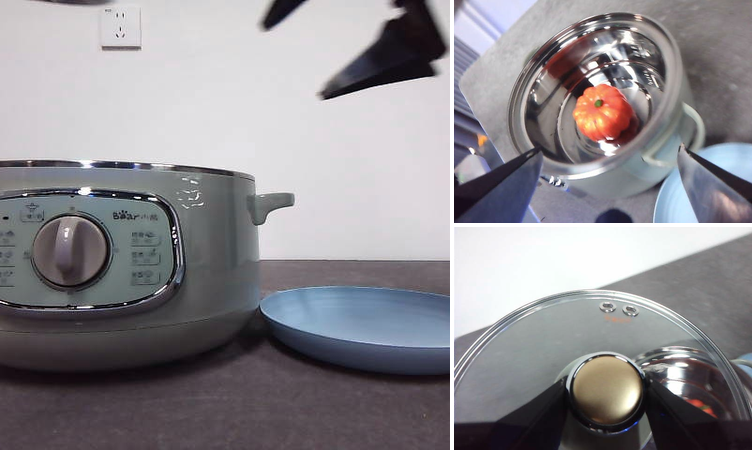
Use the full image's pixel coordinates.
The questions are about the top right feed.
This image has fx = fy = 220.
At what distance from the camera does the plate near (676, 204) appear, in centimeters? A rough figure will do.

about 30 cm

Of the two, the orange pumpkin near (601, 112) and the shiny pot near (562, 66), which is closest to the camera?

the orange pumpkin

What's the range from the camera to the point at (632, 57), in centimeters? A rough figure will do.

about 34 cm

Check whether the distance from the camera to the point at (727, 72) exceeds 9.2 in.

yes

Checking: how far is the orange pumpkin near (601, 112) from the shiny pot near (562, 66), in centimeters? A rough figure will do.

about 12 cm

